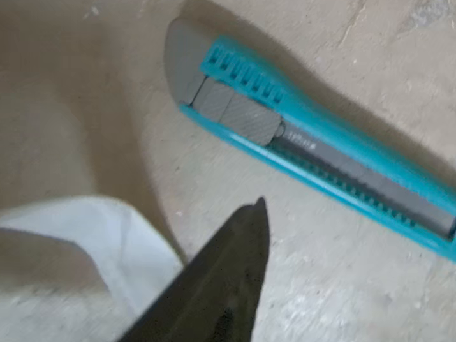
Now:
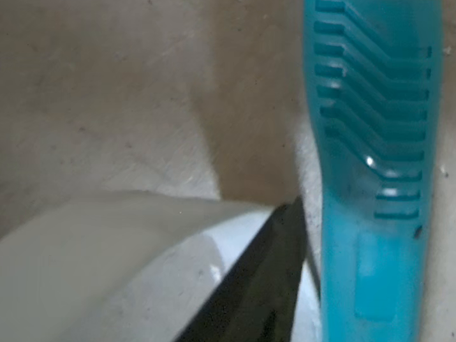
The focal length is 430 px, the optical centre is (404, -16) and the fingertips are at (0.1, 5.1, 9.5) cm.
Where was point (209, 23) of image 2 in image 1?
[118, 100]
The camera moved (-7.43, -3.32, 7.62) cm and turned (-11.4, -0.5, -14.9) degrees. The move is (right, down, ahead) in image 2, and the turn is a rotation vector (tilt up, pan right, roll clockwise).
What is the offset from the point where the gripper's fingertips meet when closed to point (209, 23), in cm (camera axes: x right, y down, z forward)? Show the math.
In image 1: (118, 100)
Lens distortion: small
Without the rotation = (118, 100) rotated by (11.4, 0.5, 14.9) degrees = (119, -62)
Disparity in x = 119 - 209 = -90 px
Pixels from centre = 119 - 404 = -285 px
Depth = (focal length × move right - pixels from centre × move ahead) / disparity = (430 × (-7.43) - (-285) × 7.62) / (-90) = (-3194.9 - (-2171.7)) / (-90) = -1023.2 / (-90) = 11.4 cm
Right of the camera = (x - centre x) × depth / focal length = (209 - 404) × 11.4 / 430 = -5.2 cm
Down from the camera = (y - centre y) × depth / focal length = (23 - (-16)) × 11.4 / 430 = 1.0 cm
From the fingertips = (right, down, depth) - fingertips = (-5.2, 1.0, 11.4) - (0.1, 5.1, 9.5) = (-5.3, -4.1, 1.9) cm
Between the fingers? no
